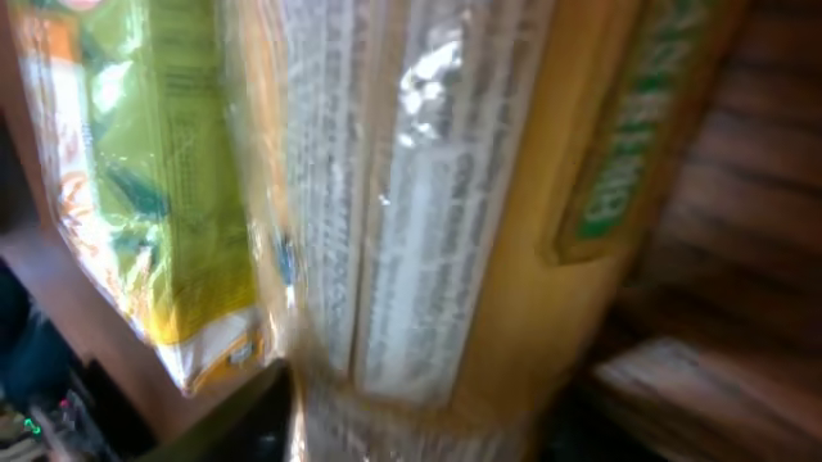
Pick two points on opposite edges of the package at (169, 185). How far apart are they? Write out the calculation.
Physical span ≈ 4.5 cm
Edge pixels: (51, 203), (236, 175)
Span in pixels = √((236 − 51)² + (203 − 175)²) = 187 px
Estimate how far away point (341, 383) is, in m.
0.074
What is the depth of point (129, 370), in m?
0.346
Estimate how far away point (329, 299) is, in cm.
7.0
